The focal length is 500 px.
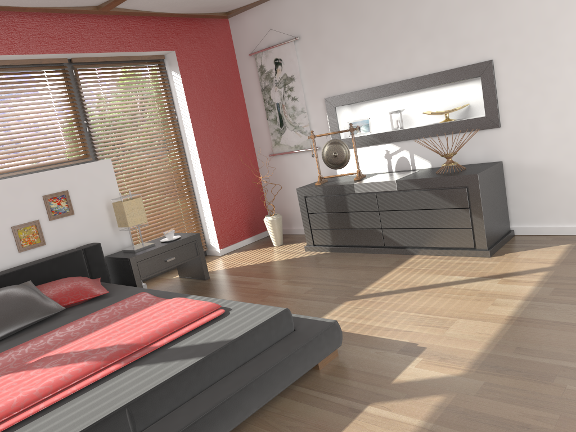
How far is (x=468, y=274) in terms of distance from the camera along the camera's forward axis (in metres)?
3.32

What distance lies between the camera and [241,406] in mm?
2017

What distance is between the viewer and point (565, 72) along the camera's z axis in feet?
11.4

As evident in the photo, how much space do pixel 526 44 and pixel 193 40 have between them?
3.09 meters

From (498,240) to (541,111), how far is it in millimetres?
989

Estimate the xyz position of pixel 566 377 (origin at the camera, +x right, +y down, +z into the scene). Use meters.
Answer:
(1.11, 0.64, 1.99)

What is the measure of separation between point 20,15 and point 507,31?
367 cm

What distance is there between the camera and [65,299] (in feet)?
10.5

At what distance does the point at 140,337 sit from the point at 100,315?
614 mm

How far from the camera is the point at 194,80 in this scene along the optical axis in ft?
16.5

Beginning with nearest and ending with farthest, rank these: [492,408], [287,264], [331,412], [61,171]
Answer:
1. [492,408]
2. [331,412]
3. [61,171]
4. [287,264]

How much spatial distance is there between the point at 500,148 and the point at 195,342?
2.85 m

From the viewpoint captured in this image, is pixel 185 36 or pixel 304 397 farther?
pixel 185 36

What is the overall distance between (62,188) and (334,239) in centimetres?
231

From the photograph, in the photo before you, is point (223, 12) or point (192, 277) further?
point (223, 12)

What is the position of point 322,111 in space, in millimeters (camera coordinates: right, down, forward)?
(339, -1029, 4893)

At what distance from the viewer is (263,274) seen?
13.9ft

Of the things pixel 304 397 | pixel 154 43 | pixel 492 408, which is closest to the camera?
pixel 492 408

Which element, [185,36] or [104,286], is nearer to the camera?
[104,286]

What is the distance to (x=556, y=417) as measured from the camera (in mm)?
1770

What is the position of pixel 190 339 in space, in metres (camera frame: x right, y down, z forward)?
(-0.45, 0.57, 2.32)

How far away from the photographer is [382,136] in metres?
4.51

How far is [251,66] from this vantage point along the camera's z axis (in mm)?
5356
